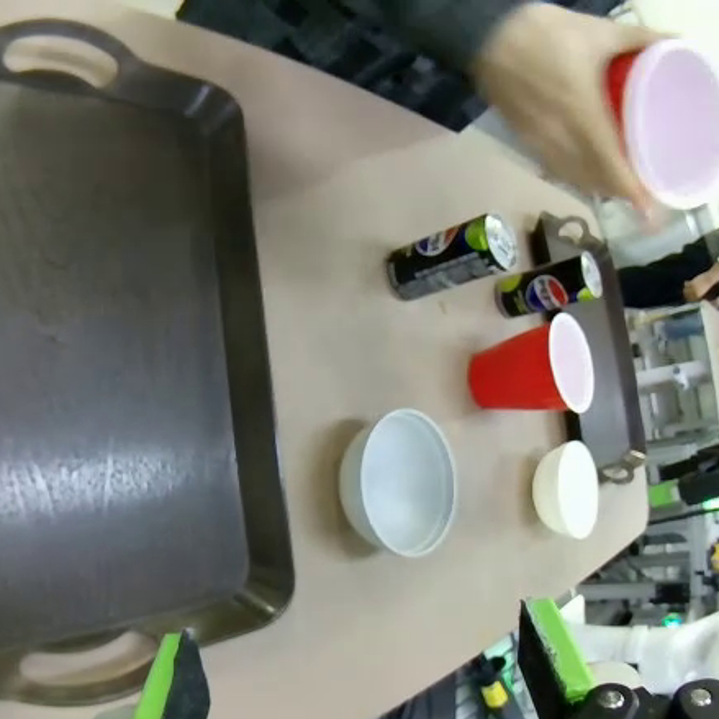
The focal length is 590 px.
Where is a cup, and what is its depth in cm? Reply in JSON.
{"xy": [539, 369], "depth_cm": 53.1}
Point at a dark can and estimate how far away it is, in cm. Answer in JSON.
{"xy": [474, 249], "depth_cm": 46.2}
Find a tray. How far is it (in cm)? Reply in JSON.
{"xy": [45, 470], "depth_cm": 30.3}
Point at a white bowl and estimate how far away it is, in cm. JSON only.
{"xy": [398, 492], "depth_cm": 48.8}
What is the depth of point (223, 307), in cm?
40.2
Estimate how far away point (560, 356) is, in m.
0.540
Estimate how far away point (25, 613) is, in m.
0.279
